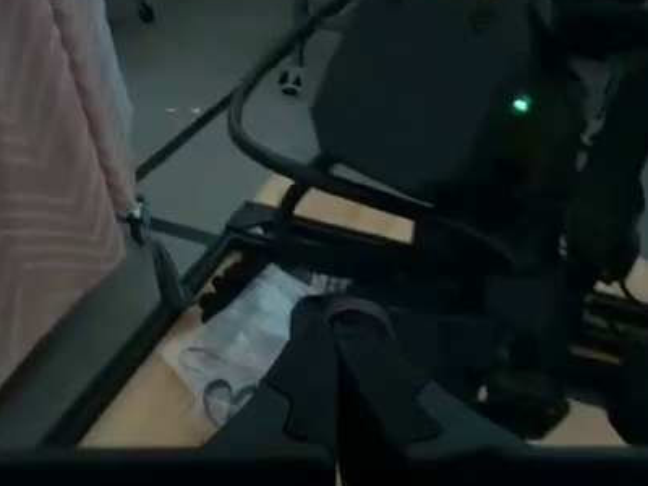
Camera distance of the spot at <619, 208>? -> about 0.437 metres
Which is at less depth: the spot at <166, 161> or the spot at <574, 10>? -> the spot at <574, 10>
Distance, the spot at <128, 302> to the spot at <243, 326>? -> about 1.119 metres
